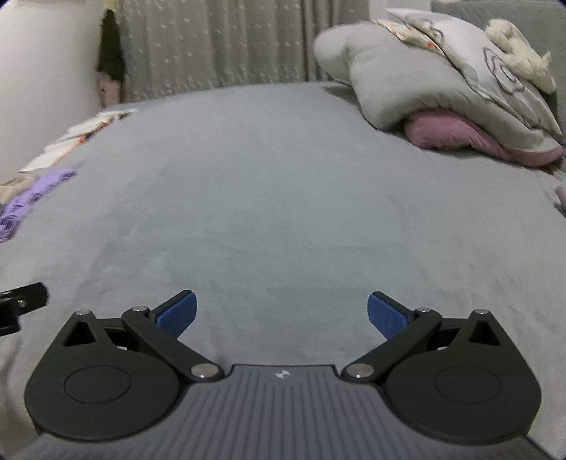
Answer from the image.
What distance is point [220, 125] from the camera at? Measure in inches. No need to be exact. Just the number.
26
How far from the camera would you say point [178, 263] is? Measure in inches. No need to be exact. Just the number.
10
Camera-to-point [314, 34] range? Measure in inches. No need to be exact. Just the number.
70
